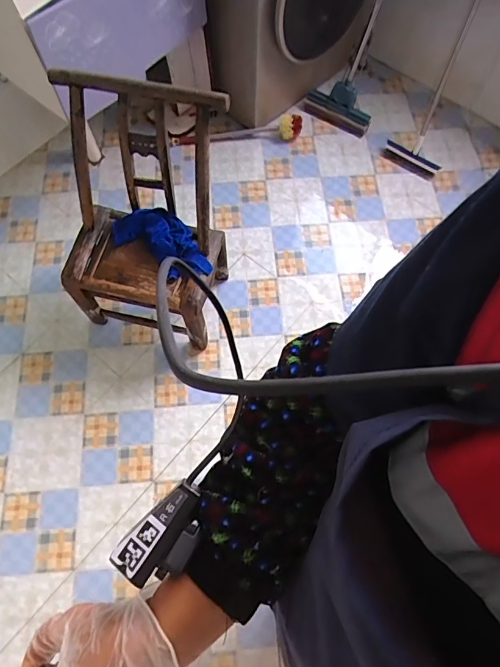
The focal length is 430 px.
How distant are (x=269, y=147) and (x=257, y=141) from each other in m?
0.054

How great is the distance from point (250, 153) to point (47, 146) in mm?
772

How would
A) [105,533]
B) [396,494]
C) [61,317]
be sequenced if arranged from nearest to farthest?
[396,494], [105,533], [61,317]

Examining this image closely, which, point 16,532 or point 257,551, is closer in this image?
point 257,551

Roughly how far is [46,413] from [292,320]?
820mm

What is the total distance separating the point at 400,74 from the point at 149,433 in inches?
64.76

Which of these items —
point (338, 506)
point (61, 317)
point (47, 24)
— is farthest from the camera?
point (61, 317)

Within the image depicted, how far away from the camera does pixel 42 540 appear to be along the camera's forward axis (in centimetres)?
116.9

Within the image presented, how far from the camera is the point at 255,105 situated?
169.3 cm

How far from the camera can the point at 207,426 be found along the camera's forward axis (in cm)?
128.5

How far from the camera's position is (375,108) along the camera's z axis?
1.695 meters

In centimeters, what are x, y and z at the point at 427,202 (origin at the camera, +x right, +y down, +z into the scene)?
(63.2, -46.7, 153.4)

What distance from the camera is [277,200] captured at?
1589 mm

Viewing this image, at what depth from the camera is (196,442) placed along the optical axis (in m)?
1.272

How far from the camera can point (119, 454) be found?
4.119 ft

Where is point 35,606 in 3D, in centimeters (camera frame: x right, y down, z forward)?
(-55.4, 70.6, 111.6)

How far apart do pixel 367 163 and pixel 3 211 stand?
137.4cm

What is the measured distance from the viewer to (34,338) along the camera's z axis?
138.1 cm

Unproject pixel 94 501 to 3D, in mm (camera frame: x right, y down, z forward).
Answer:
(-435, 471, 1209)

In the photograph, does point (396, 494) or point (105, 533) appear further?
point (105, 533)

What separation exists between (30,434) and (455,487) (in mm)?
1361

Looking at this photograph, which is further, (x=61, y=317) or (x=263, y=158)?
(x=263, y=158)

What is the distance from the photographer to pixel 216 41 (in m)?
1.528
